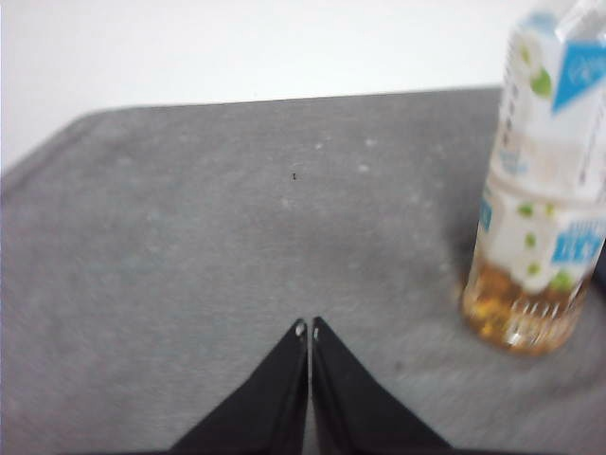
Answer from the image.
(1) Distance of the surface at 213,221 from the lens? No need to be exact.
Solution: 39 centimetres
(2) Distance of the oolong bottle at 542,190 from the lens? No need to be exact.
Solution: 20 centimetres
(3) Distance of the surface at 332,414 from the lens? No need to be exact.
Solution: 8 centimetres
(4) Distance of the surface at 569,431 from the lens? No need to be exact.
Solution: 21 centimetres
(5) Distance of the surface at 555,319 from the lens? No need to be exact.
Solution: 24 centimetres
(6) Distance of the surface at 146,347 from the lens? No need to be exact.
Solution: 27 centimetres
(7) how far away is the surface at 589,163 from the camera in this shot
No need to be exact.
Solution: 18 centimetres
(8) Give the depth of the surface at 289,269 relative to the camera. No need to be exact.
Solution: 33 centimetres
